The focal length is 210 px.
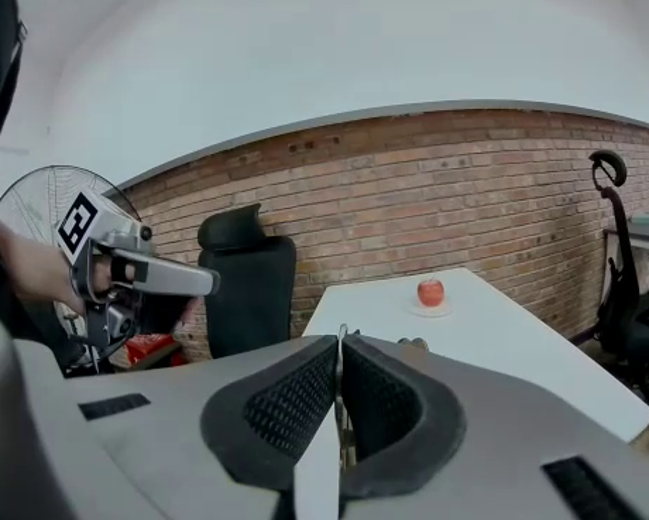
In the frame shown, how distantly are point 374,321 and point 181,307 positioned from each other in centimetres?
50.3

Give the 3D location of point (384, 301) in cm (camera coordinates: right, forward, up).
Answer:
(19.9, 69.9, -14.2)

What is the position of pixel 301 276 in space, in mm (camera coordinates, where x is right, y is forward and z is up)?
(-108, 992, -76)

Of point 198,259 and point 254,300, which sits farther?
point 198,259

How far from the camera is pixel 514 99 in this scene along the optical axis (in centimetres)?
54.4

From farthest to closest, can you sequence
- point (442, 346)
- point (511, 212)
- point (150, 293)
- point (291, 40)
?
point (511, 212) > point (291, 40) > point (442, 346) > point (150, 293)

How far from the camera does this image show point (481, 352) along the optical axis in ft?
1.187

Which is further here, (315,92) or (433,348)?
(315,92)

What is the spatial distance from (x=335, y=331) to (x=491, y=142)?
1031 mm

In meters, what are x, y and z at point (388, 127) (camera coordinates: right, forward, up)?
(0.271, 0.783, 0.561)

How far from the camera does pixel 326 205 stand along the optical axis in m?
0.903

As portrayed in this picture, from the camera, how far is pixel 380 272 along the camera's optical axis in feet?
3.038

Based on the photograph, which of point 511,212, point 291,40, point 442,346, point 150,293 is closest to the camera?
point 150,293

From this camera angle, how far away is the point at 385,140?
798mm

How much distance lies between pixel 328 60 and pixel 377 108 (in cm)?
28.8

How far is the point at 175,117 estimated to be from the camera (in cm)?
77.4

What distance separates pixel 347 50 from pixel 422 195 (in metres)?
0.681

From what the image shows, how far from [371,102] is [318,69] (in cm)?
25.7

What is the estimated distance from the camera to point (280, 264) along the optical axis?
32.30 inches

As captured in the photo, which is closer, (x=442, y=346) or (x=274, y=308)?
(x=442, y=346)

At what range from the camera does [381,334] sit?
526 millimetres

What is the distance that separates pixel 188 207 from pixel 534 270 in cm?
182.9

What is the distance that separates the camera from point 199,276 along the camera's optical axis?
0.186 m
